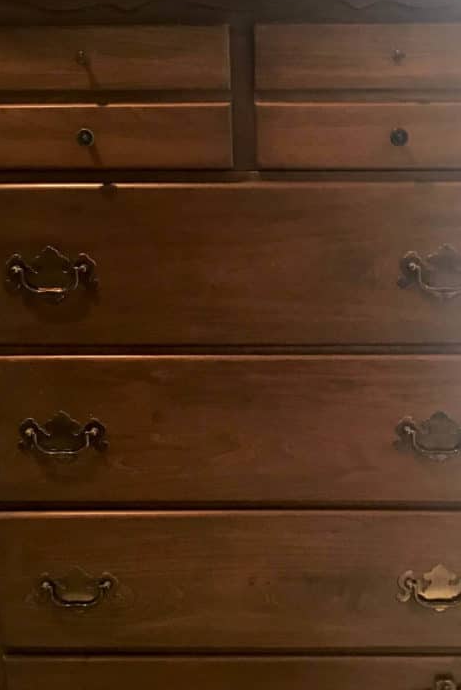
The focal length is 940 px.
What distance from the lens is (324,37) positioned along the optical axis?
1.09m

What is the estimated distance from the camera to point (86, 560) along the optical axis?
1.25m

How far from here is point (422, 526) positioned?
1210 millimetres

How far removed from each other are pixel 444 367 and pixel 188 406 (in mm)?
325

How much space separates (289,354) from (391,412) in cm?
15

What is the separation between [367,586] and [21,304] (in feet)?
1.90

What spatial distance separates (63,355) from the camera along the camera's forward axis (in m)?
1.19

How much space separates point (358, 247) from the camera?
113cm

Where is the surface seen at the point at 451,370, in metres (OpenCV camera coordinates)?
(0.28, 0.03, 1.16)

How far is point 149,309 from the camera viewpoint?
1166mm

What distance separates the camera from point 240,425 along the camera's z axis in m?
1.19

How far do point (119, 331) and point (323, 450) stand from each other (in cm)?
30

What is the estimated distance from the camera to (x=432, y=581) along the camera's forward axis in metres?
1.23

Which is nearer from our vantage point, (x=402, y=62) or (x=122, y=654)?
(x=402, y=62)

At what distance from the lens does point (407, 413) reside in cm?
118

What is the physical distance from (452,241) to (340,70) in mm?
241

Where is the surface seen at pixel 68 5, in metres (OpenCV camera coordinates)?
(-0.19, -0.39, 1.09)

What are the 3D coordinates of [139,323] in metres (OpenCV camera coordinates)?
(-0.11, -0.03, 1.17)

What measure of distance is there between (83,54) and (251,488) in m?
0.57
